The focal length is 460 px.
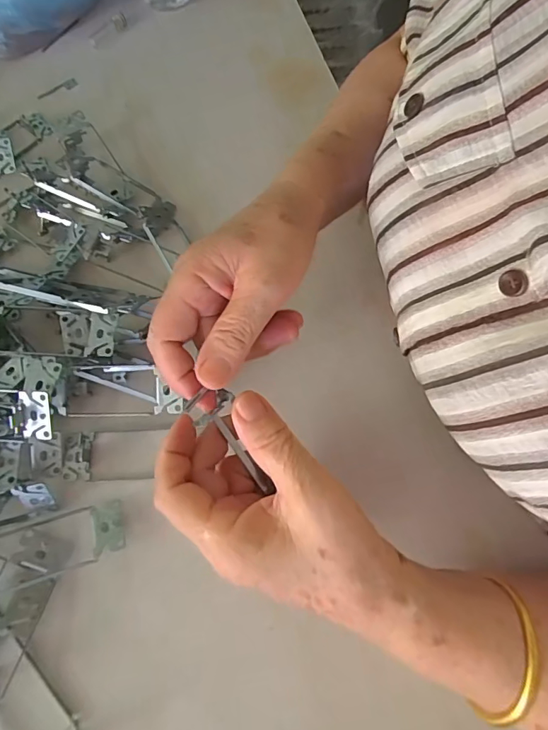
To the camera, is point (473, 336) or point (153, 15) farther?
point (153, 15)

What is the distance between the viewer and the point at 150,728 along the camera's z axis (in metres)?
0.310

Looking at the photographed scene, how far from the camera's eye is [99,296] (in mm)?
363

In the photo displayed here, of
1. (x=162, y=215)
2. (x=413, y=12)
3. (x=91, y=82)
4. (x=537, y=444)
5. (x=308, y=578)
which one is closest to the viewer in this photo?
(x=537, y=444)

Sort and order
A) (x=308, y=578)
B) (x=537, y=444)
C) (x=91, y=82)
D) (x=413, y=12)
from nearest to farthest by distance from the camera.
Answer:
(x=537, y=444) < (x=308, y=578) < (x=413, y=12) < (x=91, y=82)

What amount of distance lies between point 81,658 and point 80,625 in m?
0.018

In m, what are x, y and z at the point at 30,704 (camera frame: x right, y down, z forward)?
(-0.149, 0.199, 0.308)

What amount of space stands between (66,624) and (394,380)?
282mm

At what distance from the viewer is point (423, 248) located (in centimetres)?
24.3

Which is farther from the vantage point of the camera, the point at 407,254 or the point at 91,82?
the point at 91,82

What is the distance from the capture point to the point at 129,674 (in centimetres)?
31.8

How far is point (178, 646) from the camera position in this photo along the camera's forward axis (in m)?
0.324

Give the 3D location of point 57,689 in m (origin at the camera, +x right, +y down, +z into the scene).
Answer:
(-0.135, 0.193, 0.313)

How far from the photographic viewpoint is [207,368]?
0.252m

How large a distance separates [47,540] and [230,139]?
36.9cm

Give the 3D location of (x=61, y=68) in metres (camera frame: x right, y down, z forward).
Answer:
(-0.229, -0.320, 0.429)

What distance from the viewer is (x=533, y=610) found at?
287 mm

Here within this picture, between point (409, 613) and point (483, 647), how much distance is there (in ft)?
0.128

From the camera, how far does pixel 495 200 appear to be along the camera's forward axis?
217 mm

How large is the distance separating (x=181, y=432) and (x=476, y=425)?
0.528ft

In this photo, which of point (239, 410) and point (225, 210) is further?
point (225, 210)

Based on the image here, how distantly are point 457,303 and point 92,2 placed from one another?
1.715ft

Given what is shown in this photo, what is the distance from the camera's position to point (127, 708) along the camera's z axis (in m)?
0.313
